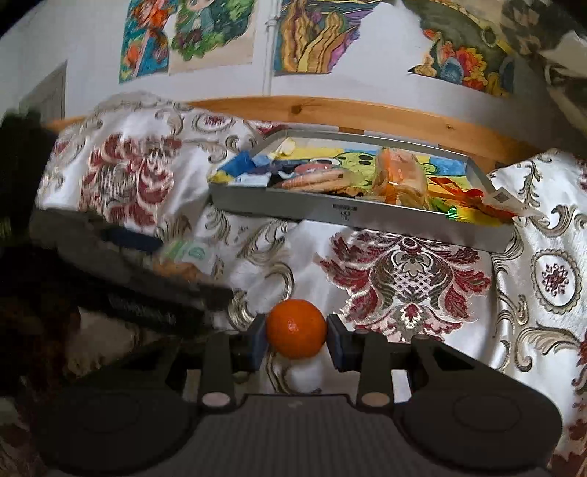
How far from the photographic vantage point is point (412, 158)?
0.965 ft

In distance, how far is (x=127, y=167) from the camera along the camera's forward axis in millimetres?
292

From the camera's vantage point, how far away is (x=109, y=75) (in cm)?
61.2

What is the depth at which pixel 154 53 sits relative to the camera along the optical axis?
1.772ft

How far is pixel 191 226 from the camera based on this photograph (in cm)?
29.9

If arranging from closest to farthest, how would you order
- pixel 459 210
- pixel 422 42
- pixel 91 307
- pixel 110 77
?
pixel 91 307, pixel 459 210, pixel 422 42, pixel 110 77

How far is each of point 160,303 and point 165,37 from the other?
2.636ft

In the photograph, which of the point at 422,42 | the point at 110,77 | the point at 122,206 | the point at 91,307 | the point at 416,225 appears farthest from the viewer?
the point at 110,77

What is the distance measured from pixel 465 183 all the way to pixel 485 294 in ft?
0.801

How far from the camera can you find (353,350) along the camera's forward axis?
0.097m

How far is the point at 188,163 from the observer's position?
0.320 meters

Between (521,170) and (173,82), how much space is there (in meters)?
0.800

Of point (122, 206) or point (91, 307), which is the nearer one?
point (91, 307)

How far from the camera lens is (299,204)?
11.08 inches

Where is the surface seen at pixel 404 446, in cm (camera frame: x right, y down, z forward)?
(2.1, 3.7, 3.9)

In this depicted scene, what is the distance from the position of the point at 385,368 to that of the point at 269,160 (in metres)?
0.403

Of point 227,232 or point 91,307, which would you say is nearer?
point 91,307

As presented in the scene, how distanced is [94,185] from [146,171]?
7.4 centimetres

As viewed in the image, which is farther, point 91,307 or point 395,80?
point 395,80

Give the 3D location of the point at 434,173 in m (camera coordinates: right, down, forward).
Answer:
(0.227, -0.131, 0.389)

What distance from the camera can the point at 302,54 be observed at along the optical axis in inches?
18.35

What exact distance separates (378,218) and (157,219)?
0.237 m

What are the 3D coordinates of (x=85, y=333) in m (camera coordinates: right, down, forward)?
(-0.181, 0.068, 0.175)
